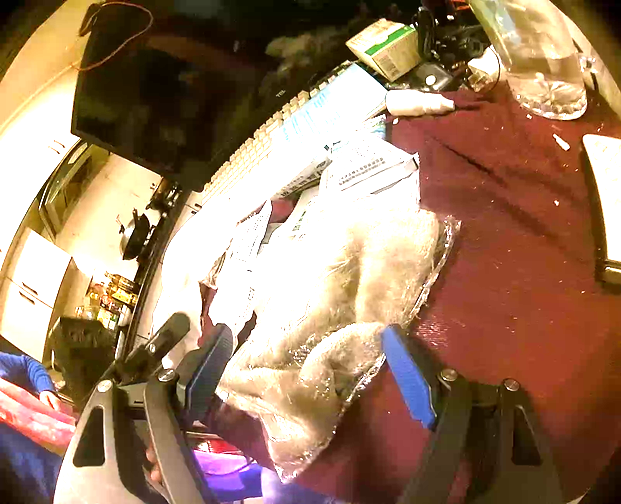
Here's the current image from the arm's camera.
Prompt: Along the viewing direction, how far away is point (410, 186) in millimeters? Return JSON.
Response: {"result_mm": 168}

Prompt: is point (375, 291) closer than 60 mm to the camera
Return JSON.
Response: {"result": false}

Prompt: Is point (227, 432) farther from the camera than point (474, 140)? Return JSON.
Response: {"result": true}

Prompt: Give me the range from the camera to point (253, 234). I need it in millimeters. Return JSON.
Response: {"result_mm": 255}

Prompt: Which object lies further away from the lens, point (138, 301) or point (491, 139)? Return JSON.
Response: {"result": "point (138, 301)"}

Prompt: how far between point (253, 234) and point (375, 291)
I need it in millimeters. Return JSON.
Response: {"result_mm": 160}

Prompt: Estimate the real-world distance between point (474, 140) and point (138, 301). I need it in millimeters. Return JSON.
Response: {"result_mm": 1214}

